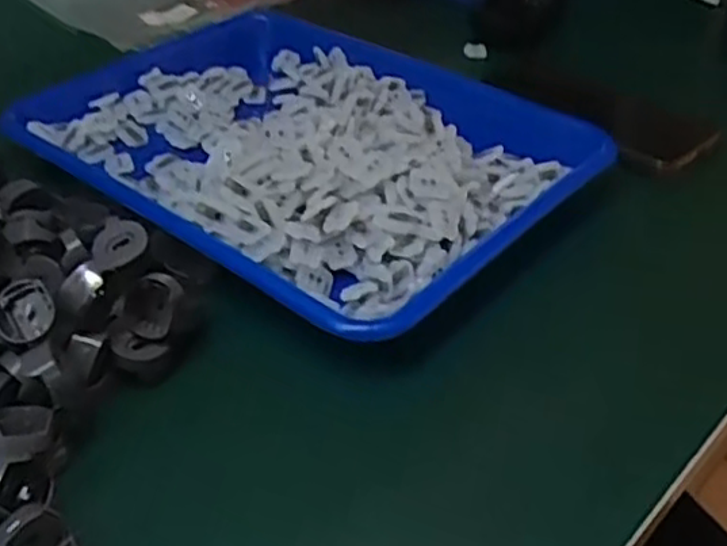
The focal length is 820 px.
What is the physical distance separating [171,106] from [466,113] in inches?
8.00

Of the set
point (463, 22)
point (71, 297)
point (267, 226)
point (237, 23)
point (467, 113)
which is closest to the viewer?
point (71, 297)

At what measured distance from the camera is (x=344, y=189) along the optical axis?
0.445 meters

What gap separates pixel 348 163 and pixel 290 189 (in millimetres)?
39

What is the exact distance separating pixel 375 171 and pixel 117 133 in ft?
0.677

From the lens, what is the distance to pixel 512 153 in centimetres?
52.2

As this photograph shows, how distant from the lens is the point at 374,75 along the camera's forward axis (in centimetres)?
58.4

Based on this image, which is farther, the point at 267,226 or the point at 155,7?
the point at 155,7

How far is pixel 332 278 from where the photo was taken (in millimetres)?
427

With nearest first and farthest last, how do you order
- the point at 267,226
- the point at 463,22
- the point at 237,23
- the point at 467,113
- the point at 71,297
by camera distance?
the point at 71,297, the point at 267,226, the point at 467,113, the point at 237,23, the point at 463,22

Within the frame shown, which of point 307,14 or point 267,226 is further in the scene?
point 307,14

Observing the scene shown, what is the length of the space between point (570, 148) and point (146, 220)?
0.845 feet

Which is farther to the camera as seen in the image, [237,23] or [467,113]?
[237,23]

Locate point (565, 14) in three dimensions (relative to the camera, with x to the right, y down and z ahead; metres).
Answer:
(0.183, -0.235, 0.750)

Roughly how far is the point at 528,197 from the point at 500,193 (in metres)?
0.016

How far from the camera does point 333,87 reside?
1.920ft

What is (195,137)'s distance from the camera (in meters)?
0.534

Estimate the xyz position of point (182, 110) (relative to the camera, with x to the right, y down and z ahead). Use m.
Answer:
(-0.125, -0.112, 0.567)

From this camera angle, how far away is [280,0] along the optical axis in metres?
0.757

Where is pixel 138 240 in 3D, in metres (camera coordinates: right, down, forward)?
(-0.114, -0.016, 0.415)

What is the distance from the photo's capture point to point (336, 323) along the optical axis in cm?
37.6

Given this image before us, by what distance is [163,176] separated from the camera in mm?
505

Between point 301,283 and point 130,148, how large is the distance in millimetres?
193
